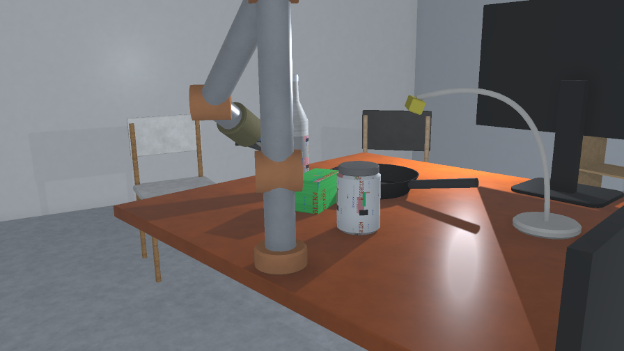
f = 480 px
[request] whether the box @ 317,191 is farther from the viewer than the jar @ 359,197
[reply] Yes
[request] Estimate the distance between the camera and the spot at pixel 545,221.
[reply] Approximately 96.0 cm
[request] The jar @ 359,197 from the spot at pixel 327,330, distance?
[reply] Approximately 136.4 cm
[request] depth of the monitor @ 556,82
[reply] Approximately 119.1 cm
[request] Let me know the depth of the spot at pixel 604,74.
[reply] Approximately 110.7 cm
